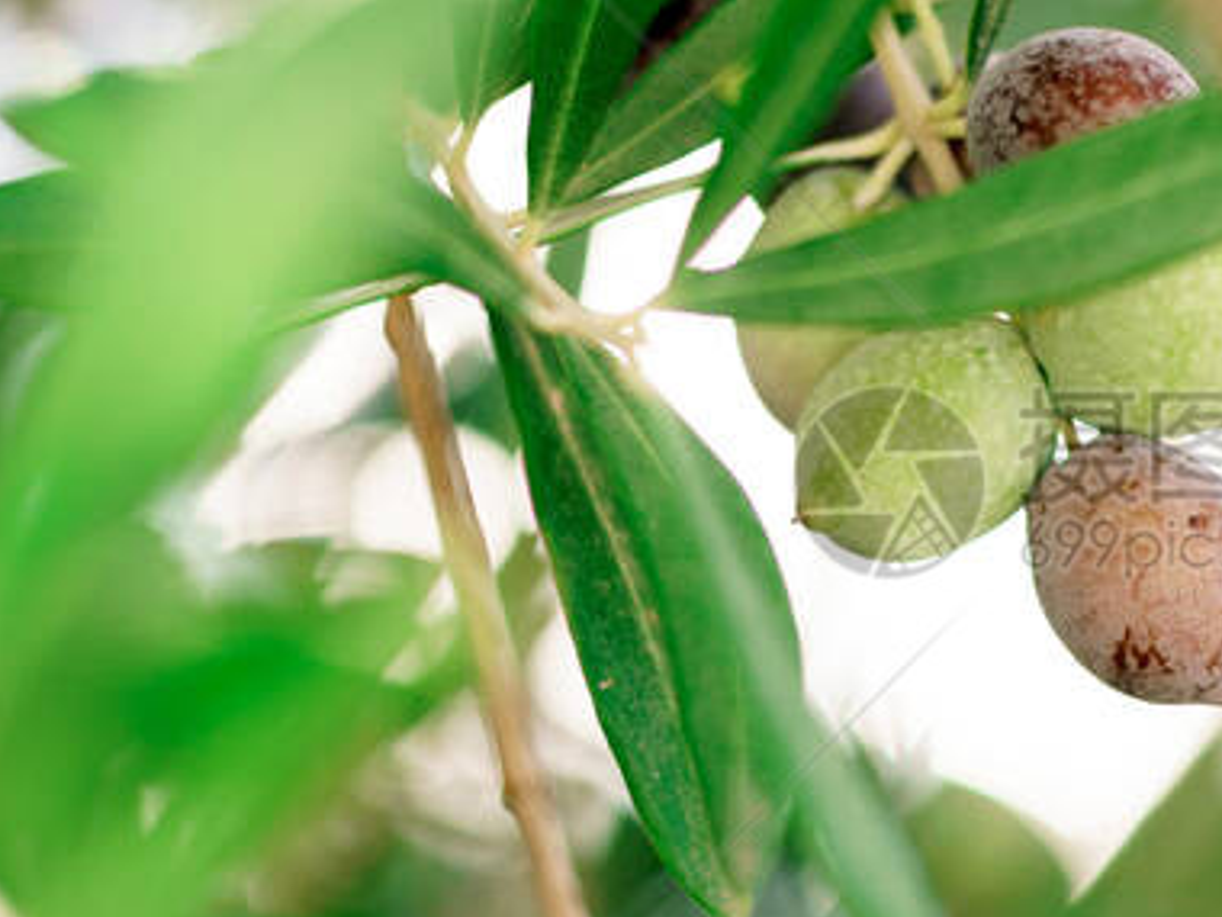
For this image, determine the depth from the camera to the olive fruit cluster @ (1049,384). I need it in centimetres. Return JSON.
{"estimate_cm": 26.2}
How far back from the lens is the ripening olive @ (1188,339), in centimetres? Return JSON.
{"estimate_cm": 25.3}
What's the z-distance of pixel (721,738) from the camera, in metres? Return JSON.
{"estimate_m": 0.239}
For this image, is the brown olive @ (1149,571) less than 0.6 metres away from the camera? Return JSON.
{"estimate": true}
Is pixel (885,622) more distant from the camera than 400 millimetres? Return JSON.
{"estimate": false}
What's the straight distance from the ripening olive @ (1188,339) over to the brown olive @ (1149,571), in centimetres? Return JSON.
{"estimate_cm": 1.7}
